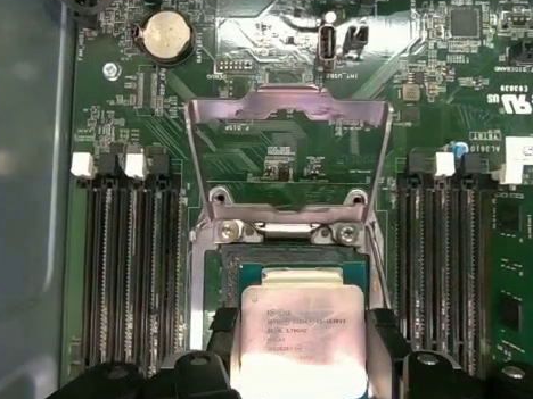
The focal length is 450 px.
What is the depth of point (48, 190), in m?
0.17
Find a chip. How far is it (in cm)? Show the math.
Pixel: (465, 18)
Opposite edges: (465, 7), (465, 36)
Size in the image = 36 - 7 = 29 px
True size ≈ 1.3 cm
Depth = focal length · true size / size in the image = 450 · 1.3 / 29 = 20.2 cm
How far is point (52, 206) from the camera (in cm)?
17.7
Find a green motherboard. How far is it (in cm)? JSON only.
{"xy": [477, 107], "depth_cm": 18.3}
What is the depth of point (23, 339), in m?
0.16
